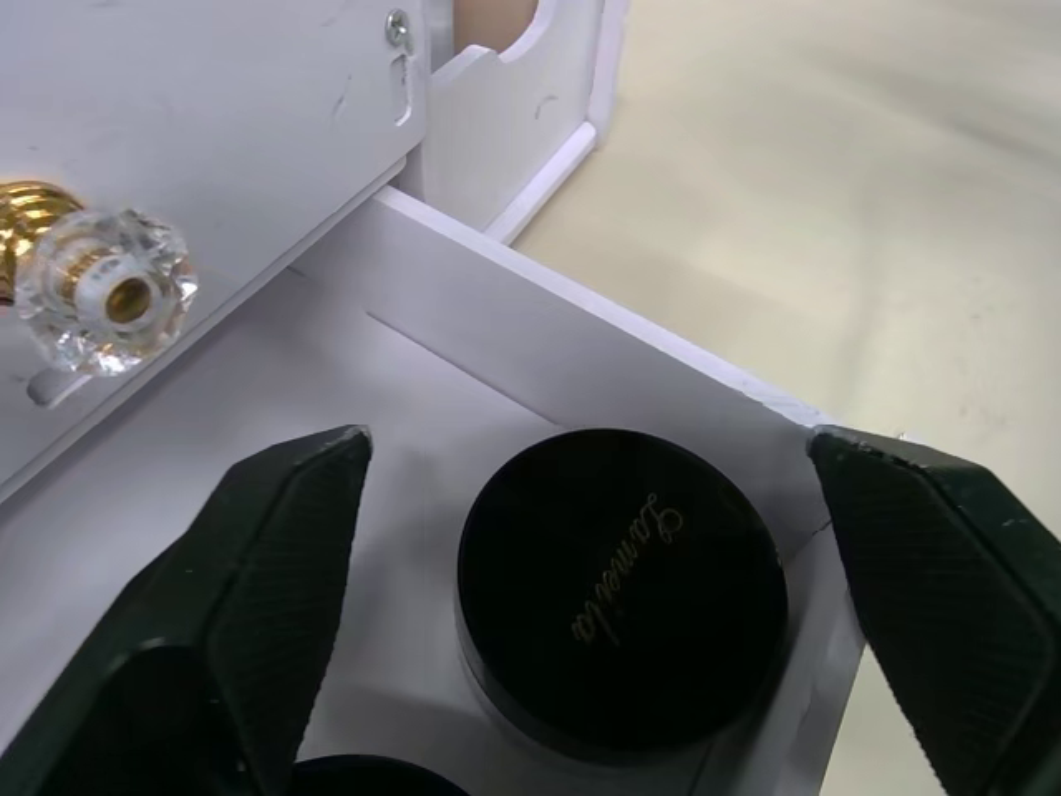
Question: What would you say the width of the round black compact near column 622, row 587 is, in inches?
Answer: Around 1.7 inches, I'd say.

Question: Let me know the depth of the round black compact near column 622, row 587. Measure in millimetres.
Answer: The round black compact near column 622, row 587 sits about 85 millimetres away.

